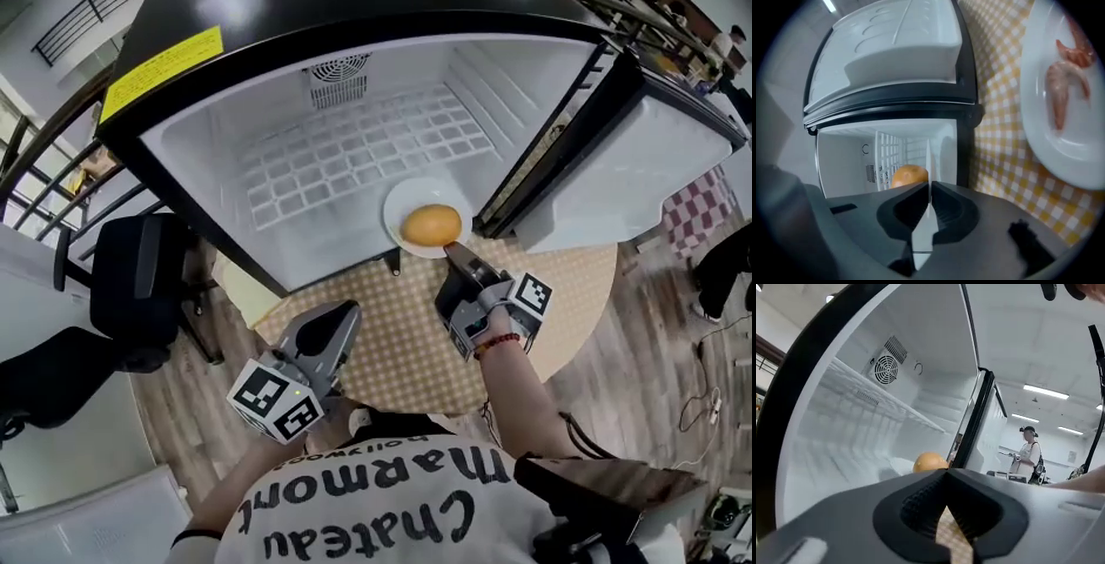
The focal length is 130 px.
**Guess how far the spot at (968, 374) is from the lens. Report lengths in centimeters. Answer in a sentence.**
The spot at (968, 374) appears at a camera distance of 41.6 centimeters.

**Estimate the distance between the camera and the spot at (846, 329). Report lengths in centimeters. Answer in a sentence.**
Measured from the camera, the spot at (846, 329) is 7.8 centimeters away.

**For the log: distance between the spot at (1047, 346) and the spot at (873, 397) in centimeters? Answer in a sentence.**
As the crow flies, the spot at (1047, 346) to the spot at (873, 397) is 318.8 centimeters.

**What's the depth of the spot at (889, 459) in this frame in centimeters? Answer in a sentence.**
From the viewpoint of this photo, the spot at (889, 459) is 44.9 centimeters away.

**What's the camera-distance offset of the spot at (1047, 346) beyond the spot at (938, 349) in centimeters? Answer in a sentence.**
The distance from the camera to the spot at (1047, 346) exceeds that to the spot at (938, 349) by 129.8 centimeters.

